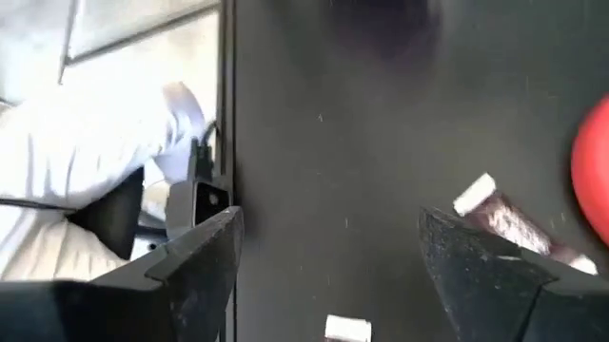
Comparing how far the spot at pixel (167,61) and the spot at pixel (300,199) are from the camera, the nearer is the spot at pixel (300,199).
